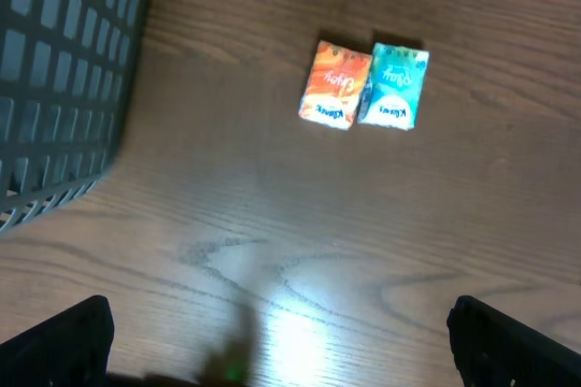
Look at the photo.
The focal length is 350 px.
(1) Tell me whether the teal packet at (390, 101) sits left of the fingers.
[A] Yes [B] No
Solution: [B] No
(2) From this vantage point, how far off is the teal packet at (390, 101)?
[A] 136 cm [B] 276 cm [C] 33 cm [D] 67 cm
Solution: [C] 33 cm
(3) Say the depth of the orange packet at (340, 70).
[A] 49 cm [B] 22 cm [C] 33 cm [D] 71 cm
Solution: [C] 33 cm
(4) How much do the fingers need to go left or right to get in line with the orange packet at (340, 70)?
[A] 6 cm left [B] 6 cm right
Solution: [B] 6 cm right
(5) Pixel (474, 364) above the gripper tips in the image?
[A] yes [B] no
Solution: [B] no
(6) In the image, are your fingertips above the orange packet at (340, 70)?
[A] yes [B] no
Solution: [B] no
